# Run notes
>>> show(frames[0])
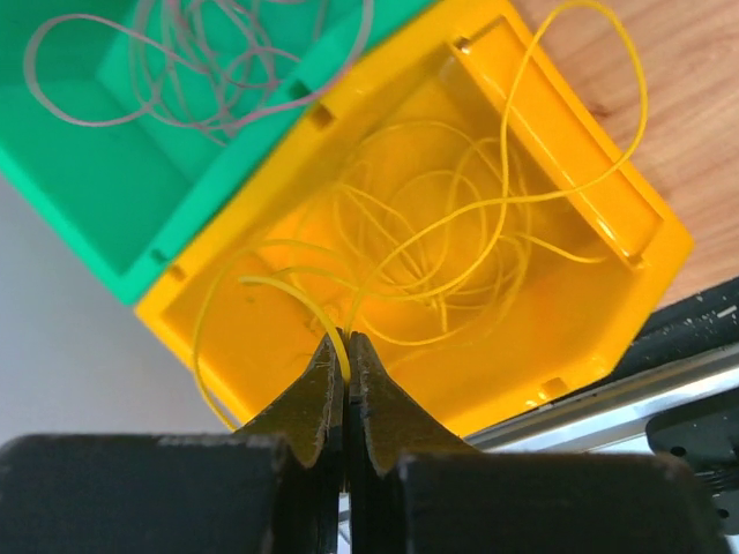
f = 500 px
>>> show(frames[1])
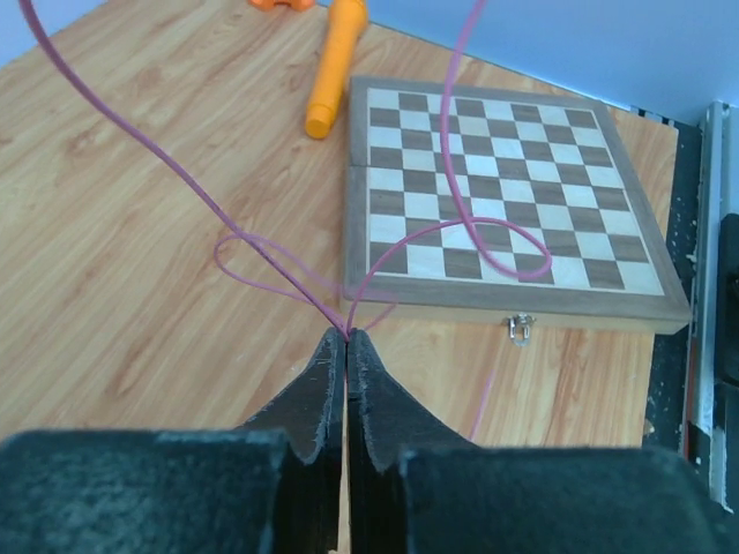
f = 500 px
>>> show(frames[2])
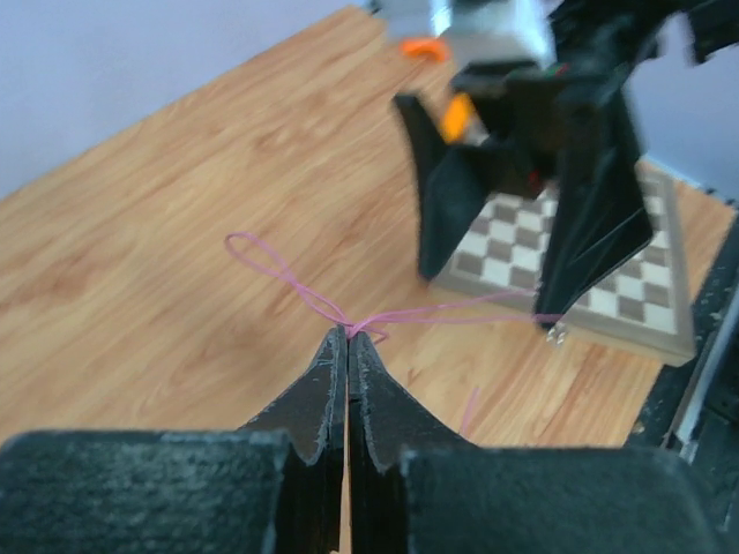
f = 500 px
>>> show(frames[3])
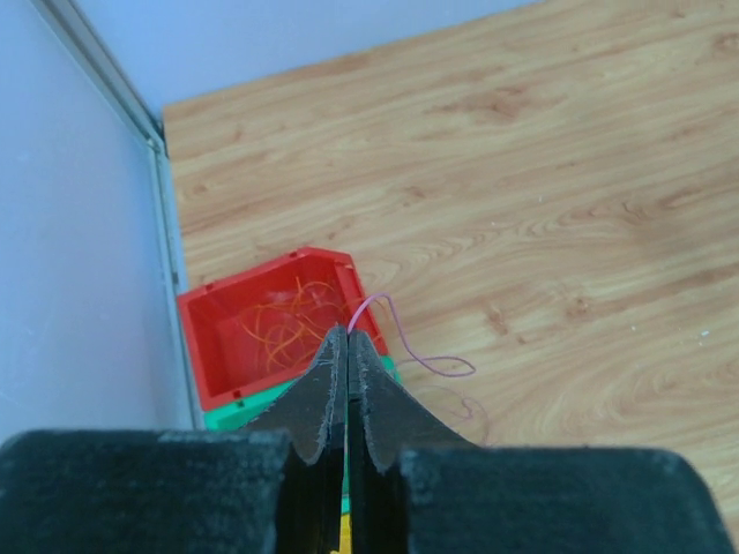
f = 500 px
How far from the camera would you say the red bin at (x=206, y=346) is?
About 0.488 meters from the camera.
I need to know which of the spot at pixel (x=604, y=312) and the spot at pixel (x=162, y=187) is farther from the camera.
The farther one is the spot at pixel (x=162, y=187).
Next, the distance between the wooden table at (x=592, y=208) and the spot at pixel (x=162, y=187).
Around 0.542 meters.
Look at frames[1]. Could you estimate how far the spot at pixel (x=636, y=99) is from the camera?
The spot at pixel (x=636, y=99) sits about 0.678 meters away.
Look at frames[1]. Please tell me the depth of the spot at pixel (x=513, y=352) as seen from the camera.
About 0.404 meters.
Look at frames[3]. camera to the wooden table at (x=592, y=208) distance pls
0.582 meters from the camera.
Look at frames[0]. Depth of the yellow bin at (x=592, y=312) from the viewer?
Depth: 0.177 meters.
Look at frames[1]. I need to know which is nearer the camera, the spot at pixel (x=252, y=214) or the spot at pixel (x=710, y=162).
Looks like the spot at pixel (x=252, y=214).
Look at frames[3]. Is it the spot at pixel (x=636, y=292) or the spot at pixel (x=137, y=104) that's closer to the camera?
the spot at pixel (x=636, y=292)
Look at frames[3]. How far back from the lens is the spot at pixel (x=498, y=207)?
The camera is 0.591 meters from the spot at pixel (x=498, y=207).
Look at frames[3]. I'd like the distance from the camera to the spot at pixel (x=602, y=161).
Somewhere near 0.605 meters.
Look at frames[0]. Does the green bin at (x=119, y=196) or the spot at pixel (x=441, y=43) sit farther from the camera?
I'd go with the green bin at (x=119, y=196).
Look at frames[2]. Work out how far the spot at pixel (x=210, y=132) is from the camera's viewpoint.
It's 0.676 meters away.
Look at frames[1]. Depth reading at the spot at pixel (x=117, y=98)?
It's about 0.516 meters away.
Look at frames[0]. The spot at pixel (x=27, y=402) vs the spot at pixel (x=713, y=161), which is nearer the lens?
The spot at pixel (x=713, y=161) is nearer the lens.
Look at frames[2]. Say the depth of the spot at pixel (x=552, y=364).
The depth is 0.540 meters.
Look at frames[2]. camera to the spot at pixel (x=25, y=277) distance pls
0.520 meters.
